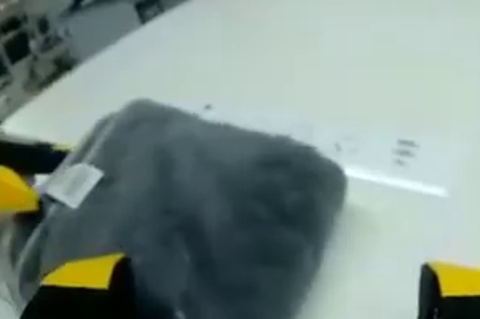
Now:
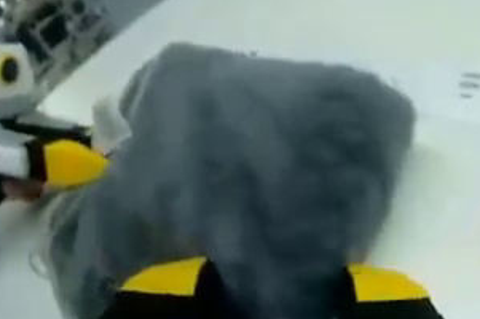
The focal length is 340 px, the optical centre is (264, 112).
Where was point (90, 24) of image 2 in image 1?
[52, 45]
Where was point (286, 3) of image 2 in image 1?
[244, 56]
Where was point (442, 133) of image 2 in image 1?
[375, 194]
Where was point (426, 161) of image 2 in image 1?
[358, 220]
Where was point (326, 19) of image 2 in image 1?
[279, 77]
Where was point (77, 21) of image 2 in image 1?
[40, 41]
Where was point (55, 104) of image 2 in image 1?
[14, 128]
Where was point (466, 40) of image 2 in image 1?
[408, 107]
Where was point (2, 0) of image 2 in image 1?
out of view
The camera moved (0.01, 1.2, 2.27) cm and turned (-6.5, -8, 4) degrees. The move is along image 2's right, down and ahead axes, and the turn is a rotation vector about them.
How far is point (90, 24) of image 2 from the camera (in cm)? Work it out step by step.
Same point in image 1: (52, 45)
Lens distortion: too large to triangulate
Depth by eye ≈ 345.4 cm
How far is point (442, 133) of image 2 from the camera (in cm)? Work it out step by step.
Same point in image 1: (375, 194)
Lens distortion: too large to triangulate
Depth by eye ≈ 17.5 cm
